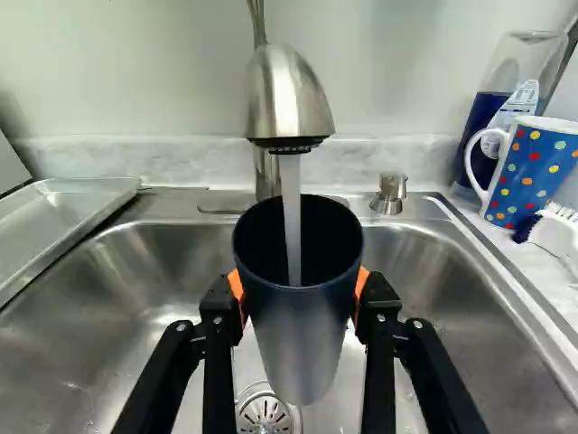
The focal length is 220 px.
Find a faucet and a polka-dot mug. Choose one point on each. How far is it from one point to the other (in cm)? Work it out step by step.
Faucet: at (386, 202), depth: about 34.9 cm
Polka-dot mug: at (538, 149), depth: about 25.0 cm
Gap across the image: about 15.7 cm
Depth gap = 34.9 - 25.0 = 9.9 cm
Total distance = sqrt(gap across the image^2 + depth gap^2) = sqrt(15.7^2 + 9.9^2) = 18.6 cm
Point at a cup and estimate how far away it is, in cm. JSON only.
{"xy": [334, 244], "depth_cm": 14.4}
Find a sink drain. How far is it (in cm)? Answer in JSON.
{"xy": [264, 415], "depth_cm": 32.3}
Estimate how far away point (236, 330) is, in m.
0.133
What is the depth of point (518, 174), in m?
0.274
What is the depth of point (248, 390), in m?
0.346
